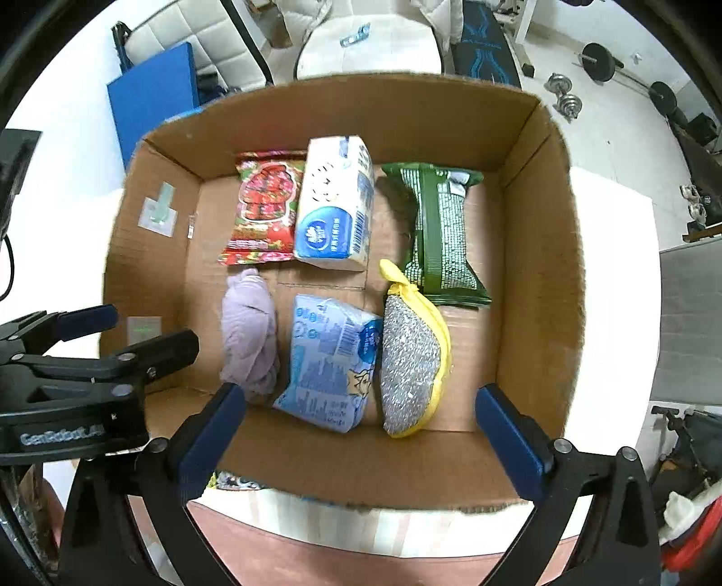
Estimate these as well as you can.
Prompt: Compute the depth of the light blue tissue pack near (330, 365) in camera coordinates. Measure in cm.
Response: 19.4

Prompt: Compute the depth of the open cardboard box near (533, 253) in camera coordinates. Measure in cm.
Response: 16.0

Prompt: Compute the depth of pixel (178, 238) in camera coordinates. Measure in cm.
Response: 24.1

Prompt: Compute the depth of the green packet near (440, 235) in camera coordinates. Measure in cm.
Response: 17.2

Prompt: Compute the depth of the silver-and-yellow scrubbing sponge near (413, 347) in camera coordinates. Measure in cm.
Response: 17.7

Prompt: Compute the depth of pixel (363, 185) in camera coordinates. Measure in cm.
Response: 17.9

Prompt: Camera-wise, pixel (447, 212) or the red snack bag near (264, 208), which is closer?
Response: pixel (447, 212)

